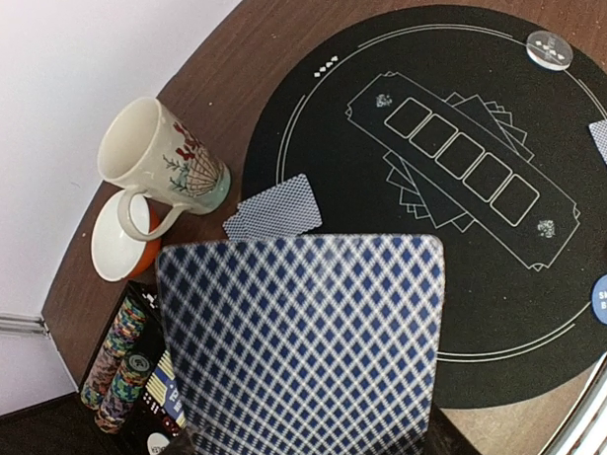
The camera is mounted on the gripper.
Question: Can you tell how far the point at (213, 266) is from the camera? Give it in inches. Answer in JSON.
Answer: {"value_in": 2.5}

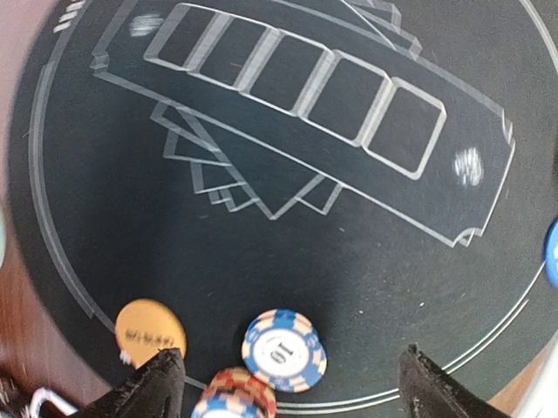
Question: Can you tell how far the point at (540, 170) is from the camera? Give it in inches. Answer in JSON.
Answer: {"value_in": 5.2}

